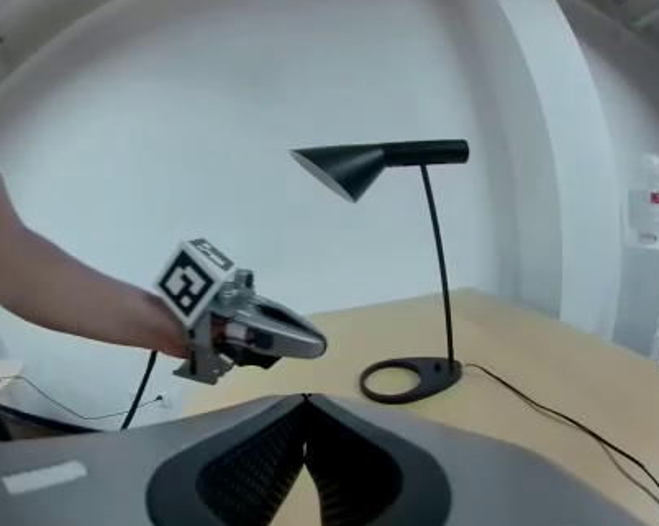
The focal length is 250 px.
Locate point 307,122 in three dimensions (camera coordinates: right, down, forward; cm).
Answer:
(-8.0, -54.7, 89.0)

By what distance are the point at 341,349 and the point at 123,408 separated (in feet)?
4.16

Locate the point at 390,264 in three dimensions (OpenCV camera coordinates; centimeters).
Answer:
(24.1, 0.5, 96.1)

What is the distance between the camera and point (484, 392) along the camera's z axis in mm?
370

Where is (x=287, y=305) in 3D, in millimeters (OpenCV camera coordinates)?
(-163, 167, 949)

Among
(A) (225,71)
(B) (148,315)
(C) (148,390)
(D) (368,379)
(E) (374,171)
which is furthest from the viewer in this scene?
(C) (148,390)

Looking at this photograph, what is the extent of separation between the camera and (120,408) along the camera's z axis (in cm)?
93.0

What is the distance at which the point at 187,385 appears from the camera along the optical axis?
95.1cm

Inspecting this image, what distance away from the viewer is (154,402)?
3.094 feet

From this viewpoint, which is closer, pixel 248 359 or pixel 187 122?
pixel 248 359

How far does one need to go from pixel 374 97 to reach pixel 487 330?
0.93 m

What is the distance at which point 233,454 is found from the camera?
5.8cm

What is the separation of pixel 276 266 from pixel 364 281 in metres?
0.35

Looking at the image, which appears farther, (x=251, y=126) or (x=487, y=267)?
(x=487, y=267)

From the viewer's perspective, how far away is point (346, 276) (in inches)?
37.53

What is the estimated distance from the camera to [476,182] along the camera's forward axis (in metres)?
0.96

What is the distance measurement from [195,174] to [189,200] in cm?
10.8

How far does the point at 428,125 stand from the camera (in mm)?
923

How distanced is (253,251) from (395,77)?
0.93 metres

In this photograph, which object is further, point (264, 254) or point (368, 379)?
point (264, 254)

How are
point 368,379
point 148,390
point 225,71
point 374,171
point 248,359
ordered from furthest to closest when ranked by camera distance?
1. point 148,390
2. point 225,71
3. point 368,379
4. point 374,171
5. point 248,359

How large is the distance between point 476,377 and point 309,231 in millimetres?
713

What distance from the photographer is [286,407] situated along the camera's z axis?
0.297ft
